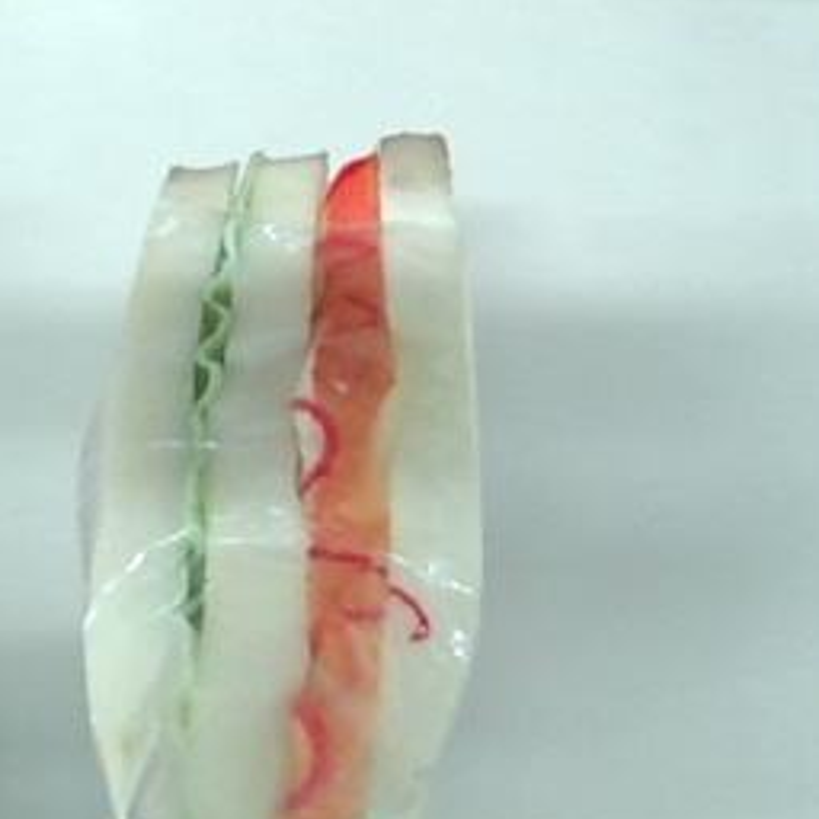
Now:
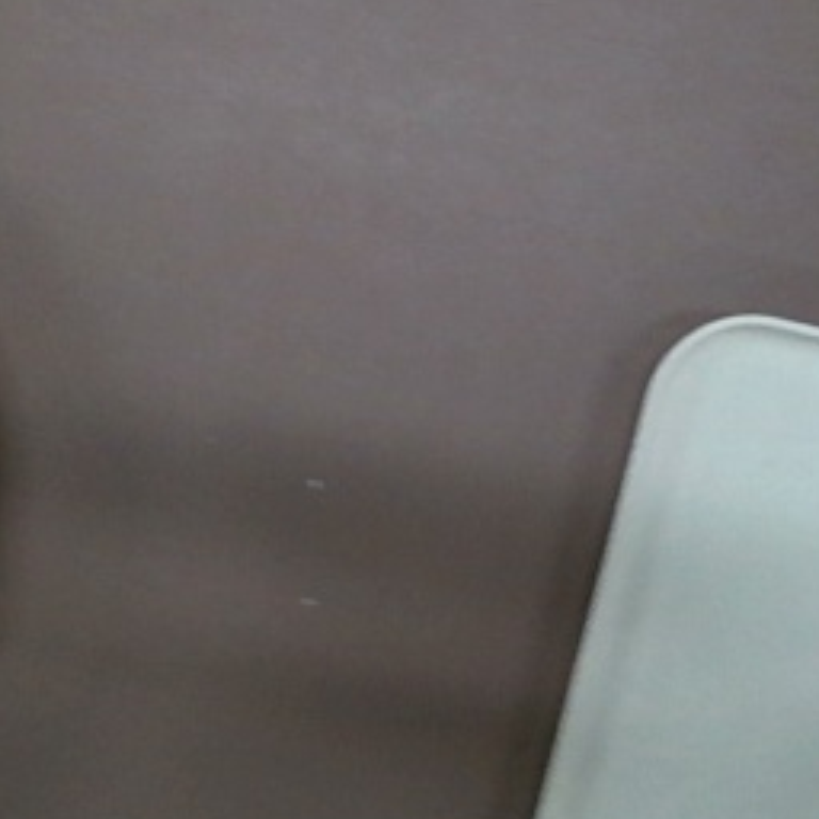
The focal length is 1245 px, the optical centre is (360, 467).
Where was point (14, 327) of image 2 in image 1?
out of view
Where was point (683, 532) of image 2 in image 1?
out of view
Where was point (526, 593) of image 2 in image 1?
out of view
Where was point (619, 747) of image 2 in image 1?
out of view
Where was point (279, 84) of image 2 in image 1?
out of view
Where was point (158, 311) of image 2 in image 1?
out of view
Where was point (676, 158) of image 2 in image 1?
out of view
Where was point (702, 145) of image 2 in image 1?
out of view
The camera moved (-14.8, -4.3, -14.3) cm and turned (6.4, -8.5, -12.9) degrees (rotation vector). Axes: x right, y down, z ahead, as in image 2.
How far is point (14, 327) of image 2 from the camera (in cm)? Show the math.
Same point in image 1: out of view, so can't triangulate
Estimated depth ≈ 43.5 cm
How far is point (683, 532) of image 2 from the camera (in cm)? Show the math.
Same point in image 1: out of view, so can't triangulate
Estimated depth ≈ 43.0 cm
